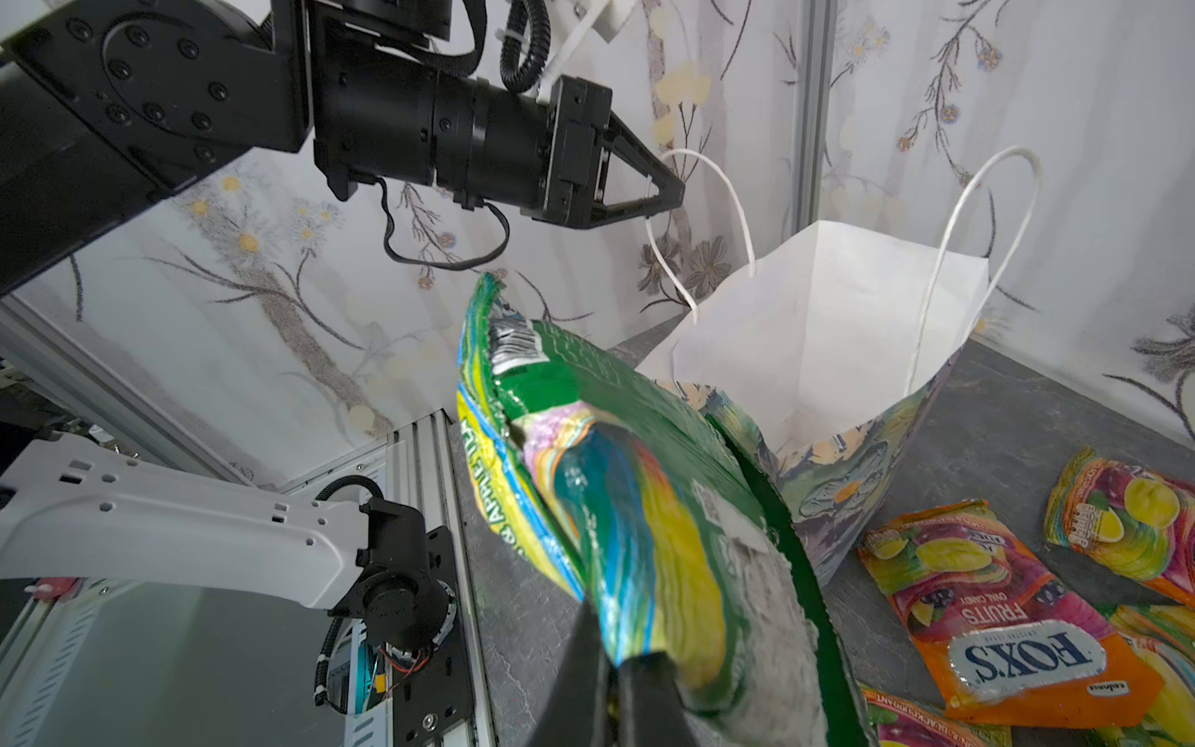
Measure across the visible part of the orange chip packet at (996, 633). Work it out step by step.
True size ≈ 12.8 cm
Edge pixels: (941, 690), (1054, 575)
Size in pixels = √((1054 − 941)² + (690 − 575)²) = 161 px
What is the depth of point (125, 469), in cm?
26.1
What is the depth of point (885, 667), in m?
0.34
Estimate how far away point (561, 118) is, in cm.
21.1
